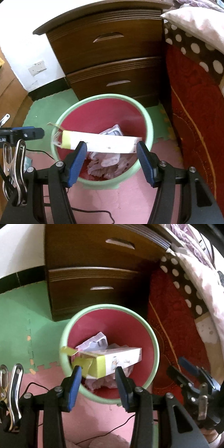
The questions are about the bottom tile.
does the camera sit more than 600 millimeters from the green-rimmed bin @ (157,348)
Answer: No.
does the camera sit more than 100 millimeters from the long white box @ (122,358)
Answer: Yes.
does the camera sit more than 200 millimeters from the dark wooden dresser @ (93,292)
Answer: Yes.
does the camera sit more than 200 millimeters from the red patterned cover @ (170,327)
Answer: Yes.
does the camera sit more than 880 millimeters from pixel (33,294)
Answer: No.
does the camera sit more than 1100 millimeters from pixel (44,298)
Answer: No.
